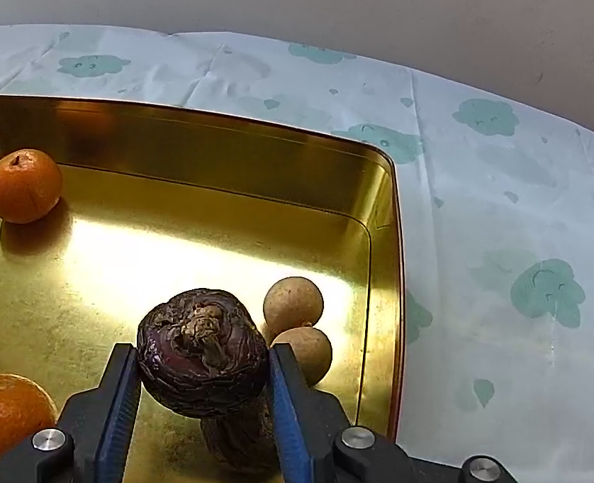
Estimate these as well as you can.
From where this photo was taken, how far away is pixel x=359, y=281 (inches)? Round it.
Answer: 8
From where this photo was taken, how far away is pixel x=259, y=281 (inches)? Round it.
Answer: 8
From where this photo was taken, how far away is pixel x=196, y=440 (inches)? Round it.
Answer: 6
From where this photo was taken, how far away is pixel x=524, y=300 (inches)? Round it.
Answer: 9
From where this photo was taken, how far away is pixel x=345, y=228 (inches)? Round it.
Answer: 9
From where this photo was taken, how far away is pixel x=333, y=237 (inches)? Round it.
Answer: 9
